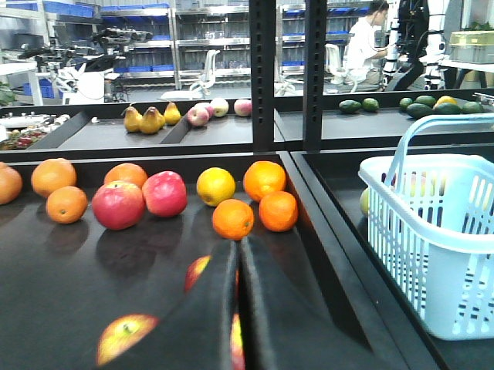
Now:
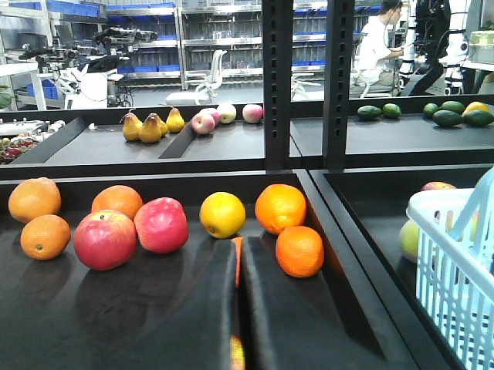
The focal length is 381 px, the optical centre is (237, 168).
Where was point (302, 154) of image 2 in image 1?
[285, 139]
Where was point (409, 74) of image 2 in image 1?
[392, 72]
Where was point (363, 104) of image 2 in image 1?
[345, 98]
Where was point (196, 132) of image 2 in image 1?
[191, 124]
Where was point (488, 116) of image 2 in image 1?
[456, 109]
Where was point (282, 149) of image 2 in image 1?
[268, 135]
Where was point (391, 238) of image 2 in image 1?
[356, 204]
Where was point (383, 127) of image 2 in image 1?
[361, 119]
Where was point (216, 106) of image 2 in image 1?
[210, 101]
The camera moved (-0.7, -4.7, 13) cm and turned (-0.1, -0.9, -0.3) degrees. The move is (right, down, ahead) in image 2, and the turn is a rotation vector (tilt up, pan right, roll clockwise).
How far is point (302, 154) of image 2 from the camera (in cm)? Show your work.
Same point in image 1: (285, 139)
Lens distortion: small
With the camera's turn undone = (285, 139) rotated by (0.1, 0.9, 0.3) degrees = (291, 139)
Shift in y = 139 - 154 = -15 px
Pixels from centre = 139 - 168 = -29 px
Depth = (focal length · move down - pixels from centre · move ahead) / shift = (381 · (-4.7) - (-29) · 13) / (-15) = (-1790.7 - (-377)) / (-15) = -1413.7 / (-15) = 94.2 cm
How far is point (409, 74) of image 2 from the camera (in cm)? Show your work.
Same point in image 1: (392, 72)
Lens distortion: small
With the camera's turn undone = (392, 72) rotated by (0.1, 0.9, 0.3) degrees = (400, 71)
Shift in x = 400 - 409 = -9 px, too small to triangulate
Depth by eye ≈ 270.0 cm
